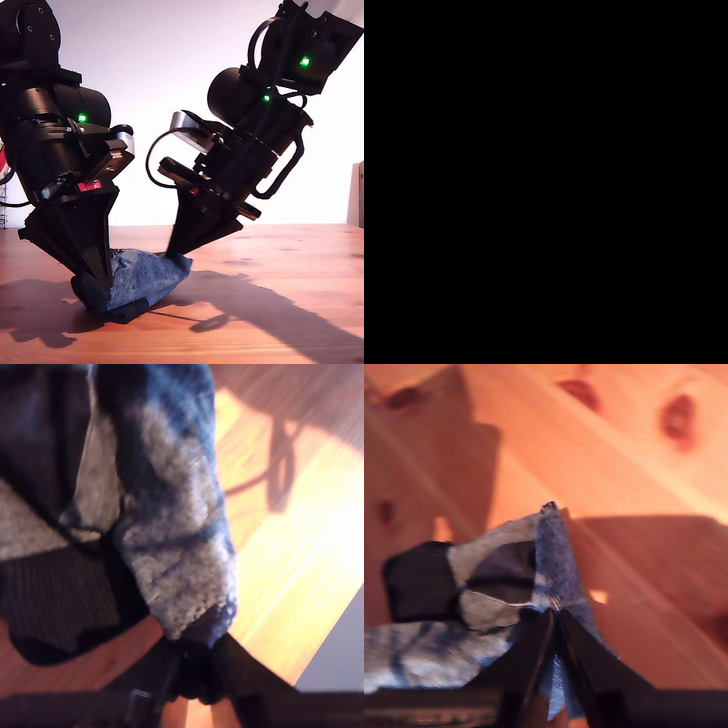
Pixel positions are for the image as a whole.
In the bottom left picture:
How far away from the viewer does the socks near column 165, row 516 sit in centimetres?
10.7 cm
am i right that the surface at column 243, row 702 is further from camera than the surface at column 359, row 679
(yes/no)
no
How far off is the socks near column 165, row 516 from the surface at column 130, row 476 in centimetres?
1.7 cm
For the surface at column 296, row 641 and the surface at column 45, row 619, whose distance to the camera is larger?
the surface at column 296, row 641
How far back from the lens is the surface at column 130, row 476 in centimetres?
10.9 cm
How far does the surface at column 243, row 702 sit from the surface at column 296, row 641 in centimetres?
14.7 cm
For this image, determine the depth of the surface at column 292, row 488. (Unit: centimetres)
18.4 cm
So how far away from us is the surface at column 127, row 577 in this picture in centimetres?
12.2 cm
